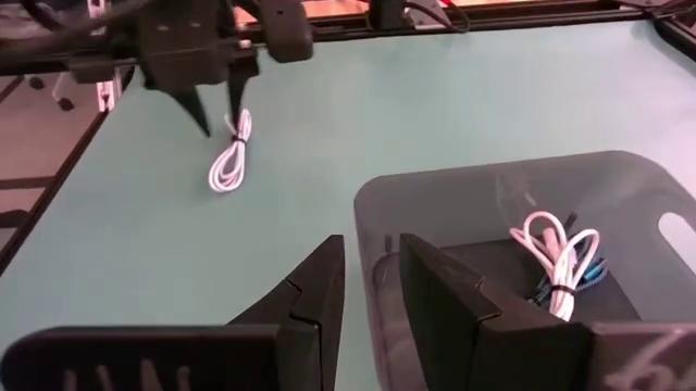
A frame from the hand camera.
Of point [371, 40] and the tray at [609, 196], the one nearer the lens is the tray at [609, 196].
In this image, the depth of point [635, 313] is roughly 233 millimetres.
The real-world distance between point [621, 224] and point [371, 40] is approximately 373 millimetres.
Point [296, 34] appears at a camera distance of 279 millimetres.
The depth of point [360, 275] is 269 millimetres.
The estimated depth of point [619, 281] from the camera is 246 millimetres.
A straight line from point [635, 313] to point [296, 34] would be 314 millimetres long.
